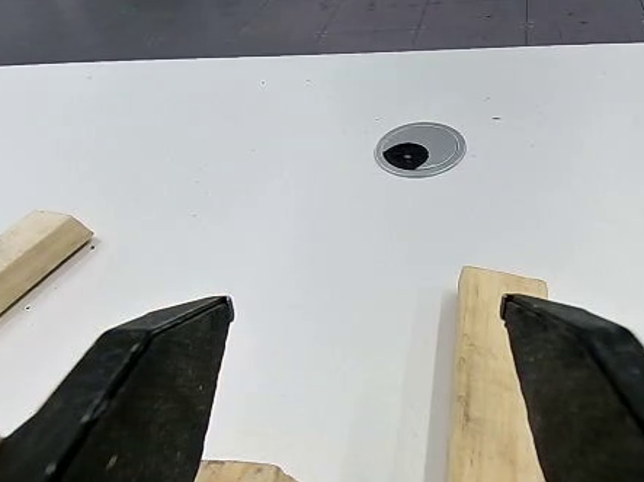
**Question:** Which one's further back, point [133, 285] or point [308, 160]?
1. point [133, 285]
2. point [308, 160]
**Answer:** 2

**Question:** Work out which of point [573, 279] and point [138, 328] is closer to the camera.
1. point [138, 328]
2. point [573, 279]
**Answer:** 1

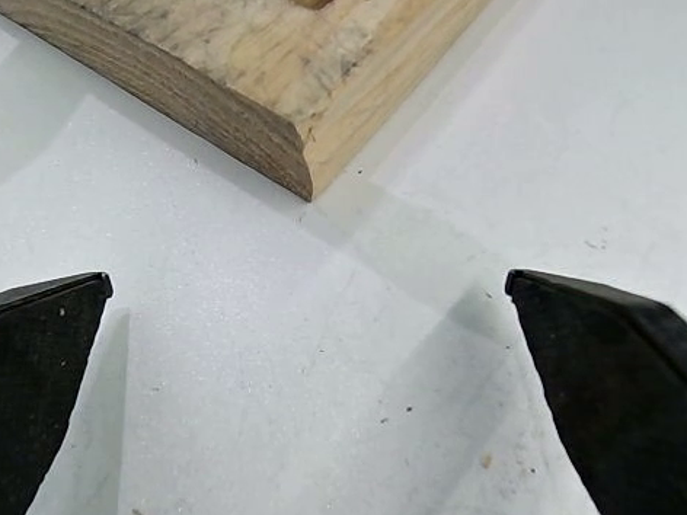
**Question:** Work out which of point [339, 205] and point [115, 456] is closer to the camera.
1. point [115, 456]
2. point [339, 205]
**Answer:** 1

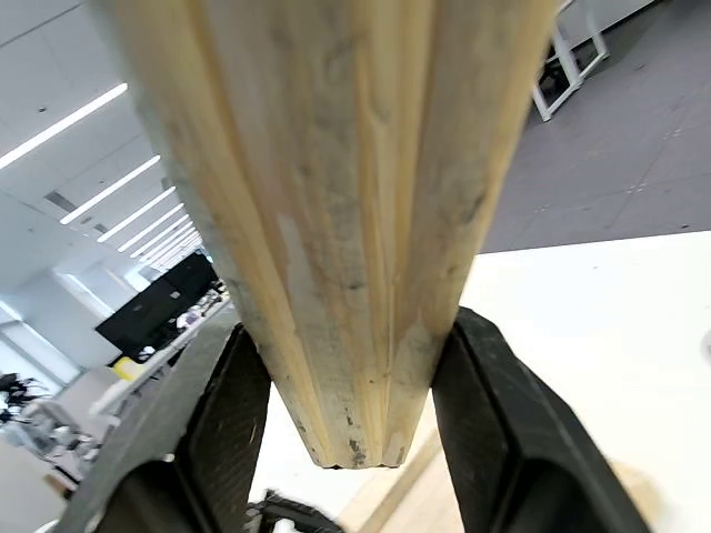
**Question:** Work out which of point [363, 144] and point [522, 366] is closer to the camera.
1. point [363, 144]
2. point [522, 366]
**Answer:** 1

